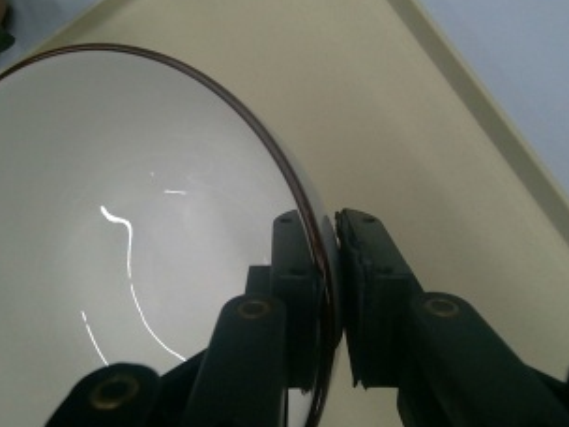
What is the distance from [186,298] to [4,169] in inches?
2.69

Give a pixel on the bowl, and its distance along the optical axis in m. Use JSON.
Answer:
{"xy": [81, 272], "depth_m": 0.152}

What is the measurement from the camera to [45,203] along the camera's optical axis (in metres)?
0.14

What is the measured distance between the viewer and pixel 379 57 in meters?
0.22

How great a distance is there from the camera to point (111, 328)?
0.15 meters

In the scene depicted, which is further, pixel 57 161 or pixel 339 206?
pixel 339 206

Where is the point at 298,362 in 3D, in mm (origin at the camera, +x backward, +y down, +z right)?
(-72, 26, 3)

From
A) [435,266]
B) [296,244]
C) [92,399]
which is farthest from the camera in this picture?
[435,266]

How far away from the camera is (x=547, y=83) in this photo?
0.21 m

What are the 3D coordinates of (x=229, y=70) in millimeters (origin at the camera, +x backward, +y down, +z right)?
(-243, -85, -33)

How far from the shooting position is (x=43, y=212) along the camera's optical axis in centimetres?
14.1

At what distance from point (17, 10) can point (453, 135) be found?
300 millimetres

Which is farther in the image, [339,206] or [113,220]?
[339,206]

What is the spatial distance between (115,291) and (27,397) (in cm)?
4.3

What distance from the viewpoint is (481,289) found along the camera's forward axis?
19.9 centimetres

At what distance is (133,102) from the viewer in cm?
10.1

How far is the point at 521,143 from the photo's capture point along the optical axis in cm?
19.1

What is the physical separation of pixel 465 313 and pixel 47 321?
145 mm
